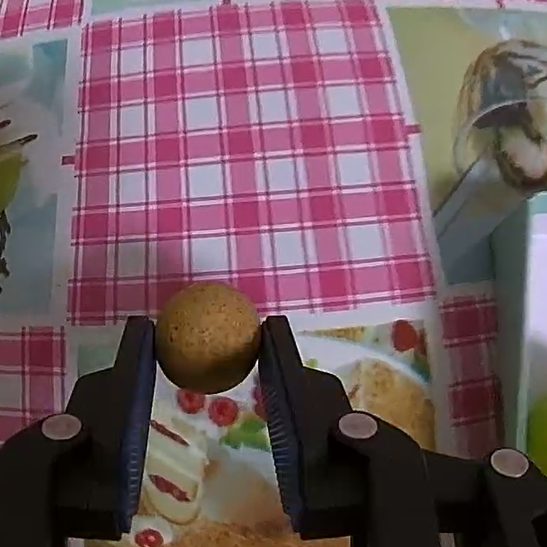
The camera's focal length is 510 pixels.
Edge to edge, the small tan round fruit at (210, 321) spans 22 mm.
